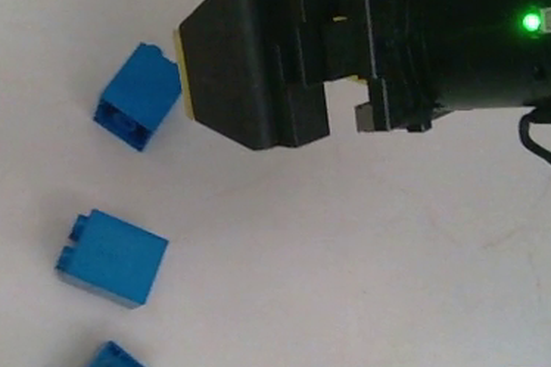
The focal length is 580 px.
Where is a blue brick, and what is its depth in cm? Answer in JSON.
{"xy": [142, 92], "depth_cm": 28.4}
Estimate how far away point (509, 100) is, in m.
0.179
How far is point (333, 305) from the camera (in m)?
0.316
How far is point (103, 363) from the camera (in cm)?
25.6
